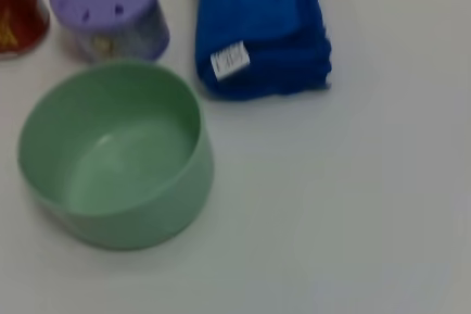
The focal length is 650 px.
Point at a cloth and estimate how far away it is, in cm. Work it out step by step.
Location: (275, 17)
Edges: (196, 42), (328, 42)
Size in the image = 328 - 196 = 132 px
Real size ~ 9.5 cm
Distance from the camera = focal length * real size / size in the image = 650 * 9.5 / 132 = 46.8 cm
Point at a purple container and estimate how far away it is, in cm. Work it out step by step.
Location: (113, 20)
Edges: (60, 23), (165, 23)
Size in the image = 165 - 60 = 105 px
Real size ~ 7.7 cm
Distance from the camera = focal length * real size / size in the image = 650 * 7.7 / 105 = 47.7 cm
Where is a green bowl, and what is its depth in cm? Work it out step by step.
Location: (115, 158)
Edges: (90, 68), (141, 247)
Size in the image = sqrt((141 - 90)**2 + (247 - 68)**2) = 186 px
Real size ~ 12.8 cm
Distance from the camera = focal length * real size / size in the image = 650 * 12.8 / 186 = 44.7 cm
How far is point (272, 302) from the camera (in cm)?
40.7
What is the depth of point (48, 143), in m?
0.442
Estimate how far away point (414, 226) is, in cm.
42.9
